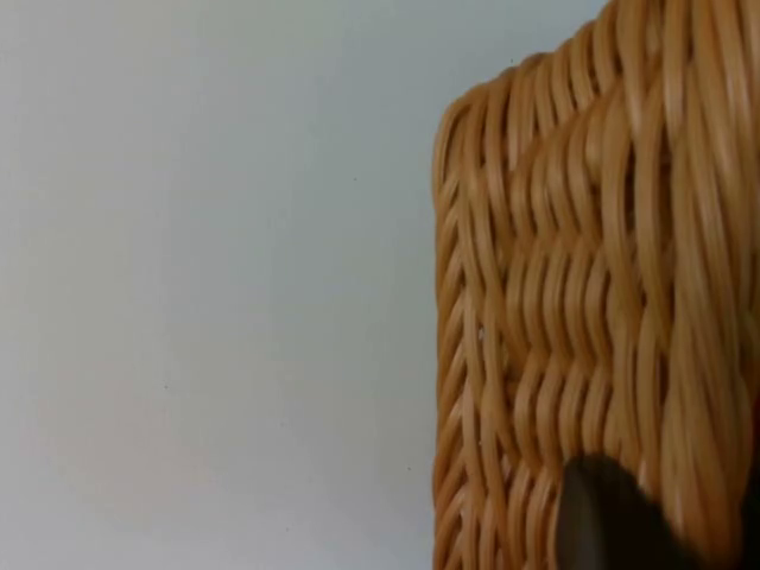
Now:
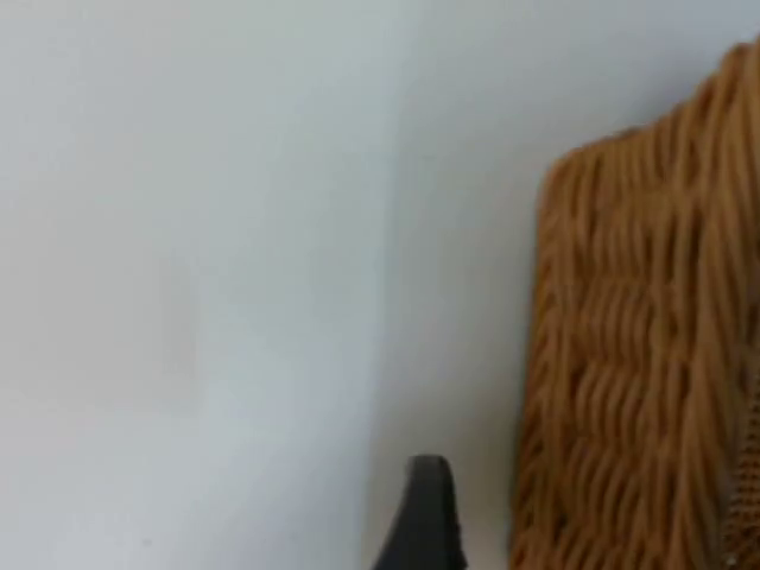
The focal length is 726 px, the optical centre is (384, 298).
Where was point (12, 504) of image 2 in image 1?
out of view
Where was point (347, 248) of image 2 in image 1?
[221, 500]
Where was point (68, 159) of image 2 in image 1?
[20, 471]
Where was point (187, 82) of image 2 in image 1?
[99, 411]
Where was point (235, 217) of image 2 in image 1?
[134, 491]
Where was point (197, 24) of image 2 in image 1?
[106, 375]
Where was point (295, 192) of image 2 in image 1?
[178, 467]
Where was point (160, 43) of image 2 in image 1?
[81, 391]
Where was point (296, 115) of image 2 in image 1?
[178, 417]
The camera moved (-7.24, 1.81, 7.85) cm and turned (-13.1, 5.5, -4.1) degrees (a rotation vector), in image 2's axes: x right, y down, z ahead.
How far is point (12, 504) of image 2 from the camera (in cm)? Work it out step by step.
In image 1: out of view, so can't triangulate
Depth ≈ 13.3 cm
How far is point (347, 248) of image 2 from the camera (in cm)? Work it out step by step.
In image 1: (221, 500)
Lens distortion: small
Without the rotation = (221, 500) rotated by (13.1, -5.5, 4.1) degrees = (145, 318)
Shift in x = 145 - 347 = -202 px
Pixels from centre = 145 - 384 = -239 px
Depth = (focal length * move right - pixels from centre * move ahead) / shift = (726 * (-7.24) - (-239) * 7.85) / (-202) = (-5256.24 - (-1876.15)) / (-202) = -3380.09 / (-202) = 16.7 cm
